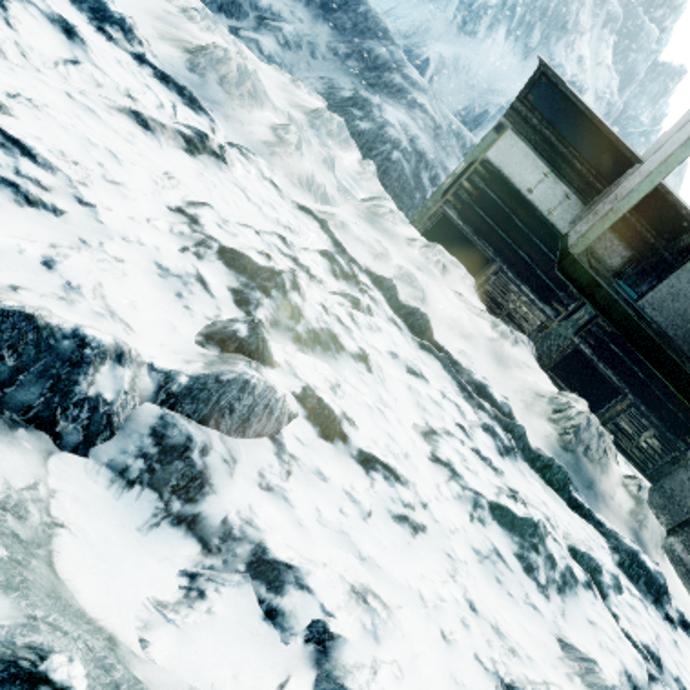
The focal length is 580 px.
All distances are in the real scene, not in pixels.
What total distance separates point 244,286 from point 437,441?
1.69 metres

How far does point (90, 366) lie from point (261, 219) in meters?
4.23

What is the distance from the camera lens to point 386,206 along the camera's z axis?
1058 centimetres

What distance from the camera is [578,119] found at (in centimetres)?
924

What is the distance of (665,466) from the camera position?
430 inches

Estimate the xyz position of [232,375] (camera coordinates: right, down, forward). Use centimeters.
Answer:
(-45, 13, 238)

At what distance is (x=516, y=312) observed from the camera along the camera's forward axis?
11.2 m

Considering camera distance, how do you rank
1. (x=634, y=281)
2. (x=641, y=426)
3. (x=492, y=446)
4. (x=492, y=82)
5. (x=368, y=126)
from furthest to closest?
(x=492, y=82)
(x=368, y=126)
(x=641, y=426)
(x=634, y=281)
(x=492, y=446)

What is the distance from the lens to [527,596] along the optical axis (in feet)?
10.5

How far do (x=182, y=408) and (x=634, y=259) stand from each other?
8.34 meters

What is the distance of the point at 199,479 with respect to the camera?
6.72 feet

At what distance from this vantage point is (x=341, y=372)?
151 inches

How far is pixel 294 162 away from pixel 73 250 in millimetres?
6210

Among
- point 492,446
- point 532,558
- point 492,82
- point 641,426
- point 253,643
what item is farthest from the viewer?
point 492,82

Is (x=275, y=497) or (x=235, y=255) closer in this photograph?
(x=275, y=497)

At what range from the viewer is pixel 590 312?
1066cm

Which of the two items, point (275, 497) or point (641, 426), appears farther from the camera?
point (641, 426)

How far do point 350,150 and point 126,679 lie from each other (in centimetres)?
1312

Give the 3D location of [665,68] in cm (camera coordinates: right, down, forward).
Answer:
(2520, -2156, 4582)

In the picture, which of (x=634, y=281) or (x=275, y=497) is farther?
(x=634, y=281)

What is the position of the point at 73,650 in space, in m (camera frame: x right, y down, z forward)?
(-0.50, 0.57, 1.08)

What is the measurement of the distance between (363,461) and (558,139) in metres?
8.65

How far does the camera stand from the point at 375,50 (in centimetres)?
1816
